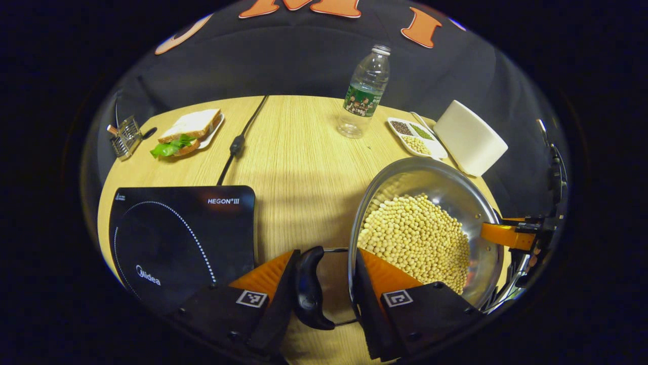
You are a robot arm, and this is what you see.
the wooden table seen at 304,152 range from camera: 23.3 cm
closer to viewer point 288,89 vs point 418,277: Point 418,277
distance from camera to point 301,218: 17.0 cm
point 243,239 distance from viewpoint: 10.6 cm
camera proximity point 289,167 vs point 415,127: Point 289,167
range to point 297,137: 25.5 cm
